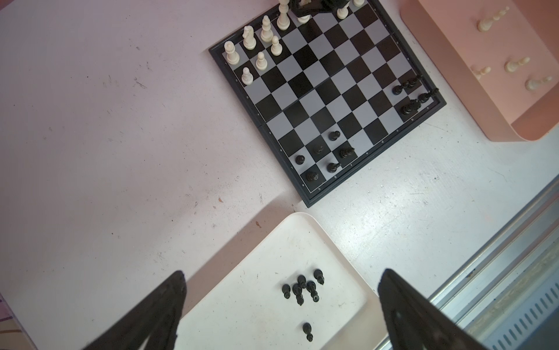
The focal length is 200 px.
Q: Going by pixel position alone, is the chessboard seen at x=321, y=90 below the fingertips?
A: no
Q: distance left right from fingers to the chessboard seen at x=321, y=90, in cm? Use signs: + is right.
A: +6.1
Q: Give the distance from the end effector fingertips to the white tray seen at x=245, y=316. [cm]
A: 23.2
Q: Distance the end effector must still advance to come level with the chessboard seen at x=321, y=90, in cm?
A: 23.5
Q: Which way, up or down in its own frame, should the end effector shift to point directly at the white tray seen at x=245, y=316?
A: down
